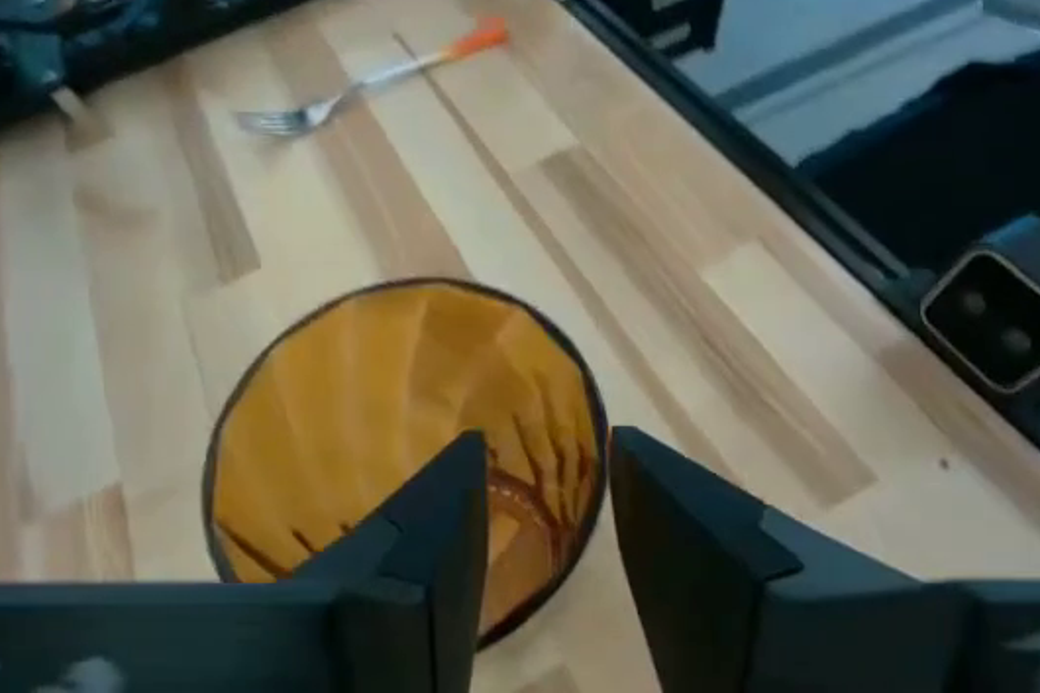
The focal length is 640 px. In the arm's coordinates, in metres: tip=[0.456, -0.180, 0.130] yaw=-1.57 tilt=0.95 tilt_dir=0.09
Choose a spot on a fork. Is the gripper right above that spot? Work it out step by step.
Fork: at (291, 122)
Spot straight below the gripper: (569, 614)
Gap right in the picture ≈ -0.141 m
Gap up in the picture ≈ 0.272 m
Picture right, in the arm's axes = (cos(yaw), sin(yaw)) = (cos(-1.57), sin(-1.57)) = (0.001, -1.000)
Picture up, in the arm's axes = (-sin(yaw), cos(yaw)) = (1.000, 0.001)
Move = gap right × picture right + gap up × picture up = -0.141 × (0.001, -1.000) + 0.272 × (1.000, 0.001) = (0.272, 0.141) m
New position = tip + move = (0.456, -0.180) + (0.272, 0.141) = (0.728, -0.039) m
Distance to move = √(0.272² + 0.141²) = 0.306 m
Lined up (within 0.02 m)? 0.306 ≥ 0.02, so no
